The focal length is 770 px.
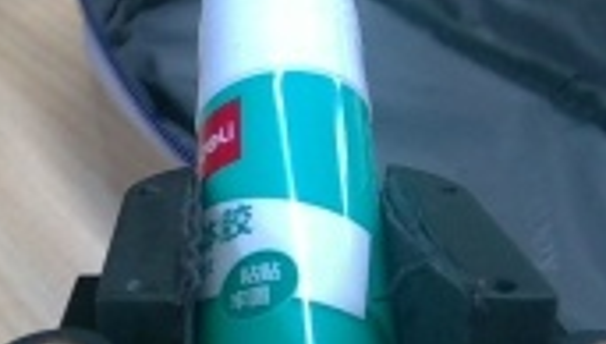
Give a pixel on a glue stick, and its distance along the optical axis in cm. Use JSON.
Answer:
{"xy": [281, 278], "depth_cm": 8.6}

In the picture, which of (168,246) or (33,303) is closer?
(168,246)

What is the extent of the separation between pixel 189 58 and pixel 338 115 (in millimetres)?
133

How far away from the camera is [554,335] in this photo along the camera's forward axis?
75mm

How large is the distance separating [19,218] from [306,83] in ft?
0.414

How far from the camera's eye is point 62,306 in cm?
18.5

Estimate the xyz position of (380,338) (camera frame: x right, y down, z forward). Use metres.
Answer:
(0.008, 0.019, 0.087)

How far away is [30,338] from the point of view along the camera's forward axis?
0.225ft

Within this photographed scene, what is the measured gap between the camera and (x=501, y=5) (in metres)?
0.251

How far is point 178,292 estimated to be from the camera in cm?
7.2

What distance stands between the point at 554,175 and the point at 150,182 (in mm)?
148

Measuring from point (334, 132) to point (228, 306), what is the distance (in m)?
0.028

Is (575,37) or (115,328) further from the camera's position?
(575,37)

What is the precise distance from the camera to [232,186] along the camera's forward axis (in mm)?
95

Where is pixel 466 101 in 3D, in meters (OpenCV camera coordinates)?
(0.047, -0.021, 0.232)

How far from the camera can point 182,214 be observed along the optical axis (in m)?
0.087

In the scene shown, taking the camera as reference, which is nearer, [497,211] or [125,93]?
[125,93]

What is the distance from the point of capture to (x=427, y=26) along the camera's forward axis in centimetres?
25.4
